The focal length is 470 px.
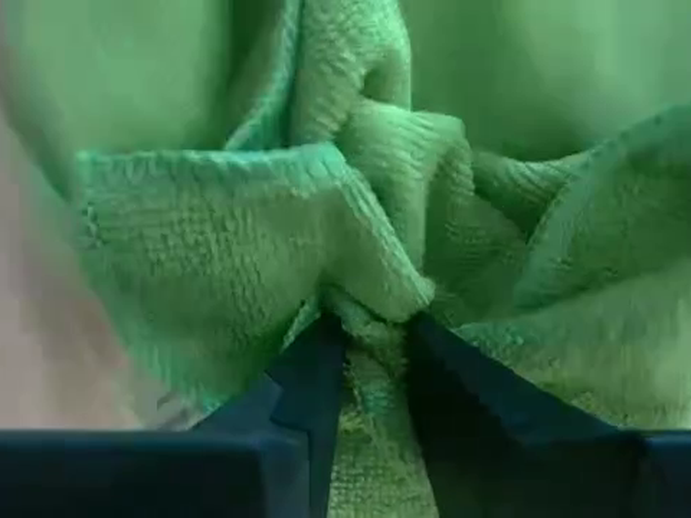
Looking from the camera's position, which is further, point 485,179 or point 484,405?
point 485,179

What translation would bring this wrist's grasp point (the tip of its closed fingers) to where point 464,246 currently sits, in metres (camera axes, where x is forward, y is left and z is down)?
(0.002, -0.019, -0.022)

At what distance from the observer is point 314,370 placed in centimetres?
7.5

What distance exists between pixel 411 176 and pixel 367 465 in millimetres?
63

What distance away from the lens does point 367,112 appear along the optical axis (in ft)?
0.331

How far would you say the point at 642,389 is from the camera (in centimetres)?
9.9

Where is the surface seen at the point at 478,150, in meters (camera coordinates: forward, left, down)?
(0.114, -0.032, -0.027)

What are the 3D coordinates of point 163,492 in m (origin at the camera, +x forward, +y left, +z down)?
(0.035, 0.014, 0.018)

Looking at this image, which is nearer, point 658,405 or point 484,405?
point 484,405

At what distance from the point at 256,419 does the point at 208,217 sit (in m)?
0.046

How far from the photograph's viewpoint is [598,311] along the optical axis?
98 mm

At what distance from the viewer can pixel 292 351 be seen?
0.082 meters

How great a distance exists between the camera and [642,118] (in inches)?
4.55

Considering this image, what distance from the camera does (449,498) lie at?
0.077m

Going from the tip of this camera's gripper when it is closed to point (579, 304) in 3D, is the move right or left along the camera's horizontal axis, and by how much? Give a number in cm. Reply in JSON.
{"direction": "right", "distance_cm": 4.1}

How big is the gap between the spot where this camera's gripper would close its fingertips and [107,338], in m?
0.068

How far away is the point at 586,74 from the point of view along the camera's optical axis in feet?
0.370

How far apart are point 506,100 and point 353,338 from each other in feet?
0.224

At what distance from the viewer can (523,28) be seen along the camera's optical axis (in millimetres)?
109

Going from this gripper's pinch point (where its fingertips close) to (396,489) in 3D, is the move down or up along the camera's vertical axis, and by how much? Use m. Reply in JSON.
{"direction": "down", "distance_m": 0.032}

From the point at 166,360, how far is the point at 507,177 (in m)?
0.089

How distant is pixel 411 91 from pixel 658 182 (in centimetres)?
5.7

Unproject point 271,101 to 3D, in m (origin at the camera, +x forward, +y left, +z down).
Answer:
(0.099, 0.016, -0.033)

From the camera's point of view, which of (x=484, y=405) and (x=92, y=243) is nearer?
(x=484, y=405)

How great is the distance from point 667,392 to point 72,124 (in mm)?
141
